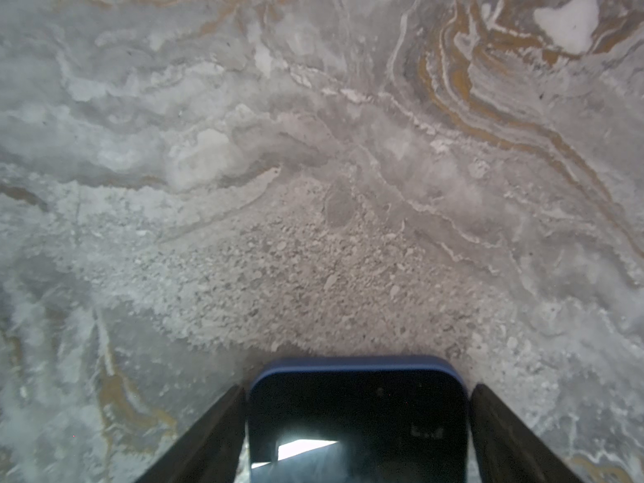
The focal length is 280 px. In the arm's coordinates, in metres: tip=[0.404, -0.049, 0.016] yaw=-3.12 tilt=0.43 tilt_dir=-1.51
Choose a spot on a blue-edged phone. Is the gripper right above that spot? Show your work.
Blue-edged phone: pixel (358, 425)
Going straight down, the gripper lands at: (353, 400)
Offset right in the image: about 0.002 m
Offset up in the image: about -0.004 m
Image right, in the arm's axes = (cos(yaw), sin(yaw)) = (cos(-3.12), sin(-3.12)) = (-1.000, -0.022)
Image up, in the arm's axes = (-sin(yaw), cos(yaw)) = (0.022, -1.000)
Move = offset right * image right + offset up * image up = 0.002 * (-1.000, -0.022) + (-0.004) * (0.022, -1.000) = (-0.002, 0.004) m
New position = tip + move = (0.404, -0.049) + (-0.002, 0.004) = (0.402, -0.045) m
Distance to move = sqrt((-0.002)^2 + 0.004^2) = 0.004 m
Lined up (within 0.02 m)? 0.004 < 0.02, so yes
